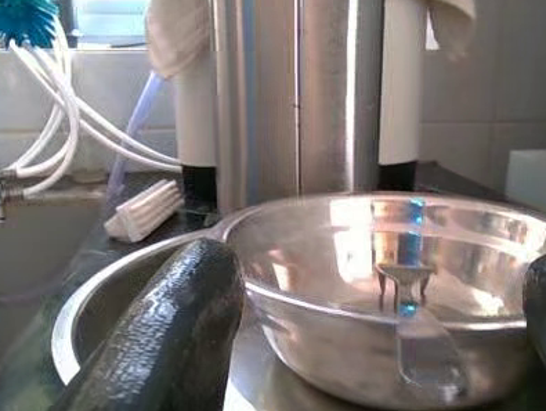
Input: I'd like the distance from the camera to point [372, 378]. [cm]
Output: 17.0
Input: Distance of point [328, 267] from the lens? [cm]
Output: 25.3
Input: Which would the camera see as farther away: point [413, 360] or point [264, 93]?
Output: point [264, 93]
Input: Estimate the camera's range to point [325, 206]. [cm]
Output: 26.5
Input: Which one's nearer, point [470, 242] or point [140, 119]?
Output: point [470, 242]
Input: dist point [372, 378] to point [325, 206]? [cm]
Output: 10.9
